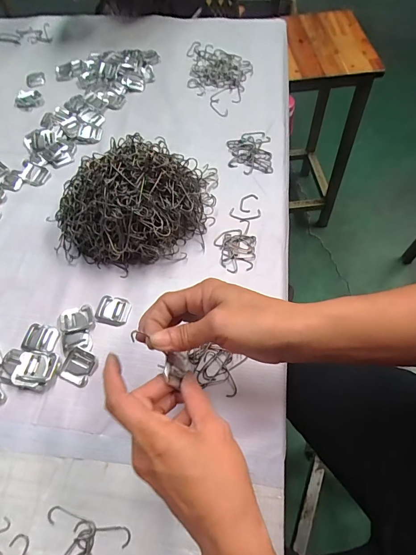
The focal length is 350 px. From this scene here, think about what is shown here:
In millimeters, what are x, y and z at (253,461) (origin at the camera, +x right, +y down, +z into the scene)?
(41, 164, 310)

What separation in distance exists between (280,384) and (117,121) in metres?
0.457

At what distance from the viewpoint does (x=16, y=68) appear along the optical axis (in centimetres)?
63.9

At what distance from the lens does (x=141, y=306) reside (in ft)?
1.288

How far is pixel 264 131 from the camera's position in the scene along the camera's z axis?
522mm

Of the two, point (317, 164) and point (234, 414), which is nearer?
point (234, 414)

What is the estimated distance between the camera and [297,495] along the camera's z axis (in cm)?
94.3

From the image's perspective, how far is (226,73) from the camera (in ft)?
1.951

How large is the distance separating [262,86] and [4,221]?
451mm

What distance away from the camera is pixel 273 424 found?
33.0 cm

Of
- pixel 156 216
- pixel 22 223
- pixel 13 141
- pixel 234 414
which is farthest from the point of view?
pixel 13 141

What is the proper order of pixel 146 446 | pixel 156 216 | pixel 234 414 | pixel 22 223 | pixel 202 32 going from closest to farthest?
pixel 146 446 < pixel 234 414 < pixel 156 216 < pixel 22 223 < pixel 202 32

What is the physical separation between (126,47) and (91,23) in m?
0.116

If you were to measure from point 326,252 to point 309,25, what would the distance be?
75.4 cm

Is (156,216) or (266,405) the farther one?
(156,216)

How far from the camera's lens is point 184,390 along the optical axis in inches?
10.63

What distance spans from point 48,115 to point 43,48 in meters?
0.213

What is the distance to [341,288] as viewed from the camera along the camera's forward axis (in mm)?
1301

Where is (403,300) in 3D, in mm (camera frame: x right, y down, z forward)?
(149, 18, 264)

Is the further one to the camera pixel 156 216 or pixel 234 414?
pixel 156 216

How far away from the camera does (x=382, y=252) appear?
4.429ft

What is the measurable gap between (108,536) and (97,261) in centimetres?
27.4

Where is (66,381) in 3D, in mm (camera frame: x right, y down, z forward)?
(-144, 106, 355)
